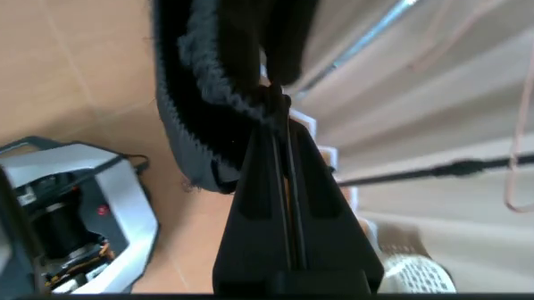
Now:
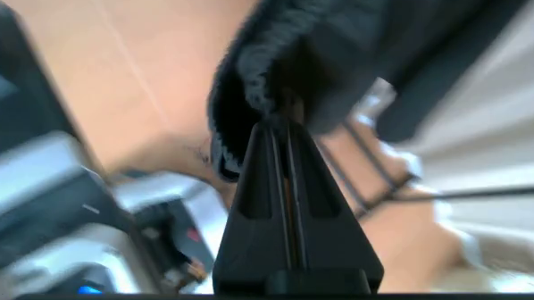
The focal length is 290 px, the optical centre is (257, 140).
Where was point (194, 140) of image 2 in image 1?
[117, 115]
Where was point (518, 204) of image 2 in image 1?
[409, 194]
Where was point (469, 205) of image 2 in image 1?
[374, 196]
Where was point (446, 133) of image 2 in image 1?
[359, 128]
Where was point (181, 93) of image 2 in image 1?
[108, 65]
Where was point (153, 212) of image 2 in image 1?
[57, 186]
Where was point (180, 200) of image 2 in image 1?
[92, 174]
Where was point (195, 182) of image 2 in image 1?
[110, 156]
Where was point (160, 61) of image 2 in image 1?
[86, 28]
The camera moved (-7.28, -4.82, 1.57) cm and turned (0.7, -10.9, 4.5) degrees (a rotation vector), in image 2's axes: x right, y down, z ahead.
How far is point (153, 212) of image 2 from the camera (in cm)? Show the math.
In image 1: (57, 186)
Lens distortion: small
Without the rotation = (57, 186) rotated by (-0.7, 10.9, -4.5) degrees = (133, 197)
Disparity in x = 133 - 153 = -20 px
Pixels from centre = 133 - 257 = -124 px
Depth = (focal length * move right - pixels from centre * move ahead) / disparity = (290 * (-7.28) - (-124) * 1.57) / (-20) = (-2111.2 - (-194.68)) / (-20) = -1916.52 / (-20) = 95.8 cm
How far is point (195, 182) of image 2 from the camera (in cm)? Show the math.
In image 1: (110, 156)
Lens distortion: small
Without the rotation = (110, 156) rotated by (-0.7, 10.9, -4.5) degrees = (175, 167)
Disparity in x = 175 - 195 = -20 px
Pixels from centre = 175 - 257 = -82 px
Depth = (focal length * move right - pixels from centre * move ahead) / disparity = (290 * (-7.28) - (-82) * 1.57) / (-20) = (-2111.2 - (-128.74)) / (-20) = -1982.46 / (-20) = 99.1 cm
